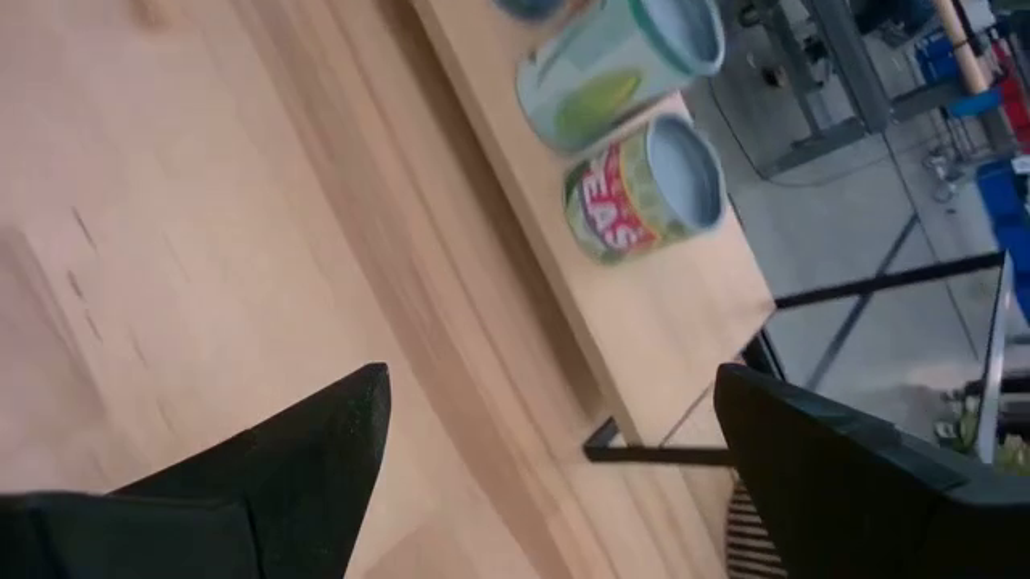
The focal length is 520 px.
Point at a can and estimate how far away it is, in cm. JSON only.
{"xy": [646, 192], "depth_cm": 24.2}
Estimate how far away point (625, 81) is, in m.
0.241
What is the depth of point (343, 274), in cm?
24.3
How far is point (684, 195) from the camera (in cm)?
25.7
